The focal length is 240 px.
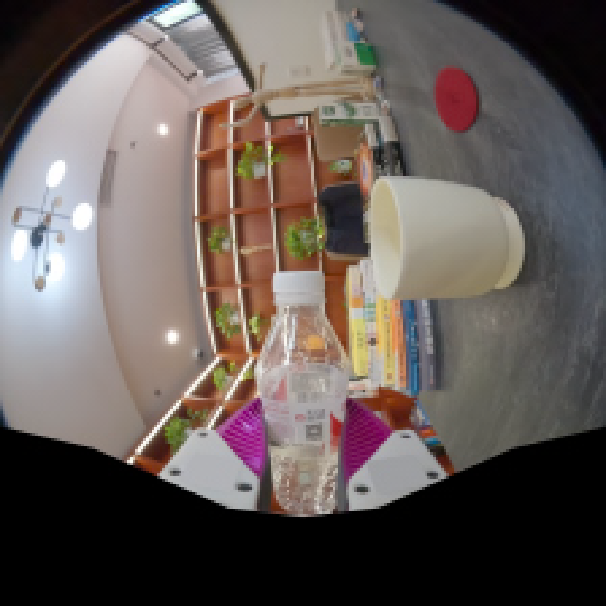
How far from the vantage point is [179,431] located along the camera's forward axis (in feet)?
4.334

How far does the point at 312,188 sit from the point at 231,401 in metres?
2.183

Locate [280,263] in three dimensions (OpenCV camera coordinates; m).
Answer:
(-0.250, -0.398, 2.424)

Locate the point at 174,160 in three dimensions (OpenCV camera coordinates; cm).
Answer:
(-143.6, -156.4, 196.5)

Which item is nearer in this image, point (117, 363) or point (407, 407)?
point (117, 363)

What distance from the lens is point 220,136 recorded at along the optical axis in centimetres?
220.2

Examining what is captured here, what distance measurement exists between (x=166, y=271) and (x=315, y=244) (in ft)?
4.867

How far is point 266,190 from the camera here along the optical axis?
2.308 meters

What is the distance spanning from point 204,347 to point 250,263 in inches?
44.91

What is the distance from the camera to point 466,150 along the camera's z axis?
0.151m

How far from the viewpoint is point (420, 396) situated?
335mm

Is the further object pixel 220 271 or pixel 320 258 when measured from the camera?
pixel 220 271

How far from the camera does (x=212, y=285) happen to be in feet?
8.411

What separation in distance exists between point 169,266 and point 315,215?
1.573m

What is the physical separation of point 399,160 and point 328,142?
0.769m

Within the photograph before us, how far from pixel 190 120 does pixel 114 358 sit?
285.8 centimetres

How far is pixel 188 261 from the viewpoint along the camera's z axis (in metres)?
2.390

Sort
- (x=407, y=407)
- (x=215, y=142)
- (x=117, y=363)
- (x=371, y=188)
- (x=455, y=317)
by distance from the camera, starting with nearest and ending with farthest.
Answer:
(x=455, y=317)
(x=371, y=188)
(x=117, y=363)
(x=407, y=407)
(x=215, y=142)

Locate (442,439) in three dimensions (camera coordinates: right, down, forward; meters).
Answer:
(0.191, 0.190, 0.241)

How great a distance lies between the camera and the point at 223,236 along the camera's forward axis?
230.7cm

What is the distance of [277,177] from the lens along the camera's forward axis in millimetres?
2271

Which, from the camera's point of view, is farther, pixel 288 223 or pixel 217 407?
pixel 288 223

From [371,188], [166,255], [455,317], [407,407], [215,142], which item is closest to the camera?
[455,317]
